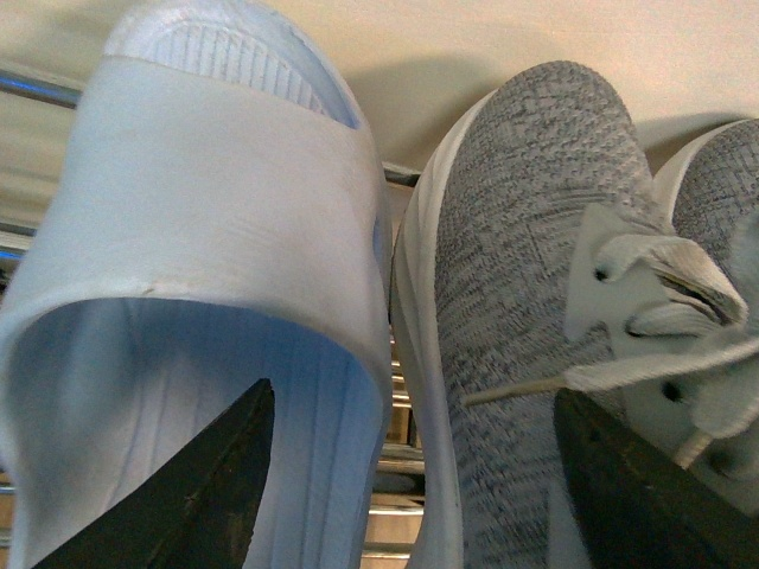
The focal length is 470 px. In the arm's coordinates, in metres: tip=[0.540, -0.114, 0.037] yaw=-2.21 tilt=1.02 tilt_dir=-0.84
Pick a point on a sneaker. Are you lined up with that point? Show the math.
Sneaker: pixel (523, 295)
Going straight down, the gripper lands at: (370, 423)
Error right in the picture ~ 0.029 m
Error up in the picture ~ 0.028 m
Picture right, in the arm's axes = (cos(yaw), sin(yaw)) = (cos(-2.21), sin(-2.21)) = (-0.597, -0.803)
Picture up, in the arm's axes = (-sin(yaw), cos(yaw)) = (0.803, -0.597)
Move = error right * picture right + error up * picture up = 0.029 * (-0.597, -0.803) + 0.028 * (0.803, -0.597) = (0.005, -0.040) m
Goal = tip + move = (0.540, -0.114) + (0.005, -0.040) = (0.545, -0.154) m
Length of the move = sqrt(0.005**2 + (-0.040)**2) = 0.040 m
Lined up (within 0.02 m)? 0.040 >= 0.02, so no
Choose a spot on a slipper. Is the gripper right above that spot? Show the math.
Slipper: pixel (203, 237)
Going straight down, the gripper lands at: (370, 423)
Error right in the picture ~ -0.048 m
Error up in the picture ~ 0.024 m
Picture right, in the arm's axes = (cos(yaw), sin(yaw)) = (cos(-2.21), sin(-2.21)) = (-0.597, -0.803)
Picture up, in the arm's axes = (-sin(yaw), cos(yaw)) = (0.803, -0.597)
Move = error right * picture right + error up * picture up = -0.048 * (-0.597, -0.803) + 0.024 * (0.803, -0.597) = (0.048, 0.024) m
Goal = tip + move = (0.540, -0.114) + (0.048, 0.024) = (0.588, -0.090) m
Length of the move = sqrt(0.048**2 + 0.024**2) = 0.054 m
Lined up (within 0.02 m)? 0.054 >= 0.02, so no
